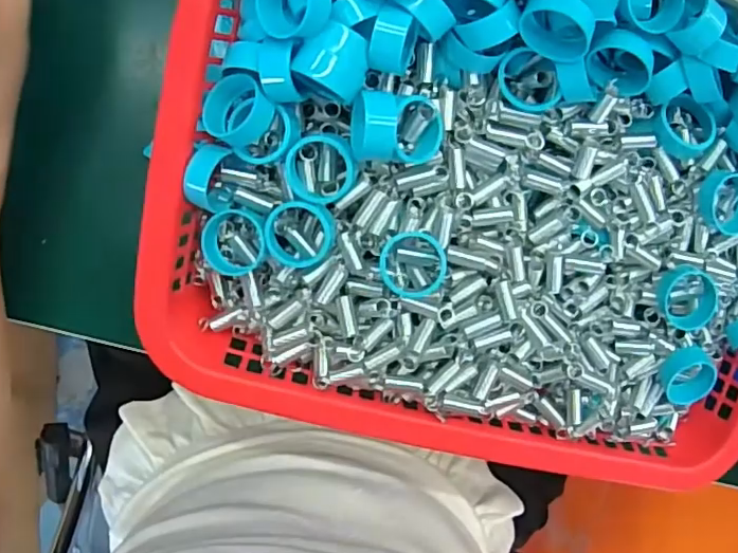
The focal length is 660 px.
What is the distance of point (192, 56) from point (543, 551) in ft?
2.138

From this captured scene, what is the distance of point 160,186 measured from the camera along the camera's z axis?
234 millimetres

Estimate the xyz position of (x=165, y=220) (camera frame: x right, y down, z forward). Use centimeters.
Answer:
(-7.6, -2.2, 23.9)

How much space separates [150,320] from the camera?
0.815 feet

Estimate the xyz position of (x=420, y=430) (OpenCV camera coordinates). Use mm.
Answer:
(22, 64, 268)

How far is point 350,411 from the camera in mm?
264

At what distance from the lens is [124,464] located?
40.1 centimetres

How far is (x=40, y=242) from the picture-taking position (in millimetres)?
304

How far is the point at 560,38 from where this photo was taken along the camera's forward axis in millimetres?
222

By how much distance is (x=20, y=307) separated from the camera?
0.305 metres

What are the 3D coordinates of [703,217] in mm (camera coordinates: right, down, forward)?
(143, -29, 254)

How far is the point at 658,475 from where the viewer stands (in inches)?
10.63

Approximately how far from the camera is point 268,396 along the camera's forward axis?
25.8 centimetres
